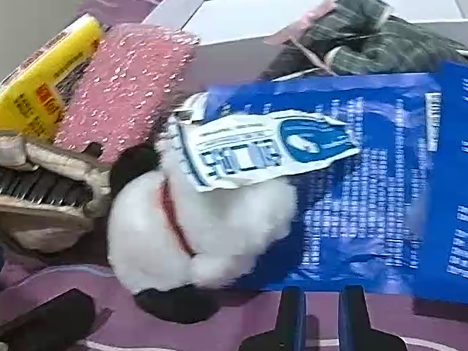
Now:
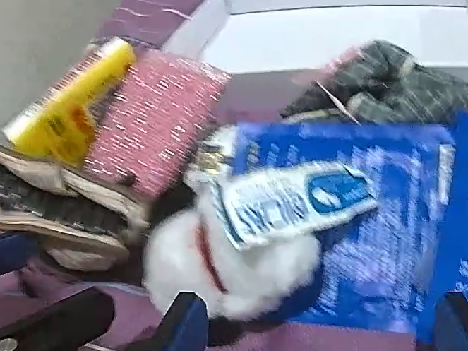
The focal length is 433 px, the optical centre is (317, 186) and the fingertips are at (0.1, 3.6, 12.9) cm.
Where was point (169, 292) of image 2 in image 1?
[132, 261]
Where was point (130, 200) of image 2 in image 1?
[95, 168]
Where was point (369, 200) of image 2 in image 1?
[351, 149]
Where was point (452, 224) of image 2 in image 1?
[444, 171]
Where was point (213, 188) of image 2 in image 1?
[176, 137]
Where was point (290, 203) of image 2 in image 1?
[262, 148]
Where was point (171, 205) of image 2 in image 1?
[136, 168]
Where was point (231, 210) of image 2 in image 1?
[194, 153]
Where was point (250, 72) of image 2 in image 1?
[223, 42]
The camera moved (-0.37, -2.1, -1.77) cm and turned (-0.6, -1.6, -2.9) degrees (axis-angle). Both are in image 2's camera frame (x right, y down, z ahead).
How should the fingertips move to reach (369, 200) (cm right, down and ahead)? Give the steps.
Same point in image 1: (351, 149)
Lens distortion: small
Without the rotation = (351, 149) rotated by (0.6, 1.6, 2.9) degrees = (365, 146)
Shift in y = 146 - 200 = -54 px
Pixels from centre = 146 - 186 = -40 px
Depth = (focal length * move down - pixels from centre * move ahead) / shift = (433 * (-2.1) - (-40) * (-1.77)) / (-54) = (-909.3 - 70.8) / (-54) = -980.1 / (-54) = 18.2 cm
Right of the camera = (x - centre x) * depth / focal length = (369 - 317) * 18.2 / 433 = 2.2 cm
Down from the camera = (y - centre y) * depth / focal length = (200 - 186) * 18.2 / 433 = 0.6 cm
From the fingertips = (right, down, depth) - fingertips = (2.2, 0.6, 18.2) - (0.1, 3.6, 12.9) = (2.1, -3.0, 5.3) cm
Between the fingers? no
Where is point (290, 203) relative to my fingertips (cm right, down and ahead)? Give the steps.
Same point in image 1: (262, 148)
Lens distortion: small
Without the rotation = (262, 148) rotated by (0.6, 1.6, 2.9) degrees = (276, 141)
Shift in y = 141 - 203 = -62 px
Pixels from centre = 141 - 186 = -45 px
Depth = (focal length * move down - pixels from centre * move ahead) / shift = (433 * (-2.1) - (-45) * (-1.77)) / (-62) = (-909.3 - 79.65) / (-62) = -988.95 / (-62) = 16.0 cm
Right of the camera = (x - centre x) * depth / focal length = (290 - 317) * 16.0 / 433 = -1.0 cm
Down from the camera = (y - centre y) * depth / focal length = (203 - 186) * 16.0 / 433 = 0.6 cm
From the fingertips = (right, down, depth) - fingertips = (-1.0, 0.6, 16.0) - (0.1, 3.6, 12.9) = (-1.1, -3.0, 3.1) cm
Between the fingers? no
